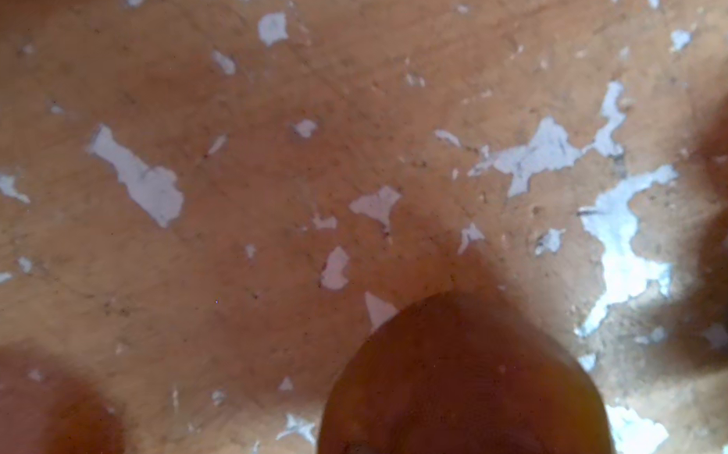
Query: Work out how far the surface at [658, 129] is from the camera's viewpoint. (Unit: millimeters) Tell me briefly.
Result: Close to 93 millimeters.
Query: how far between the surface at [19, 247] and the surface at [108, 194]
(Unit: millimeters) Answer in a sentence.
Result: It's about 21 millimeters.
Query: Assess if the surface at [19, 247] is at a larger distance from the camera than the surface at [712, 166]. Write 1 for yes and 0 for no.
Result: 1
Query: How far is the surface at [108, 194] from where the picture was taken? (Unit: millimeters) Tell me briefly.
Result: Depth: 113 millimeters.
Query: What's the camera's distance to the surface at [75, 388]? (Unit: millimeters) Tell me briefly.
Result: Maybe 127 millimeters.
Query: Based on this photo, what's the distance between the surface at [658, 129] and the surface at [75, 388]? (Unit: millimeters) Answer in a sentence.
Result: They're about 131 millimeters apart.
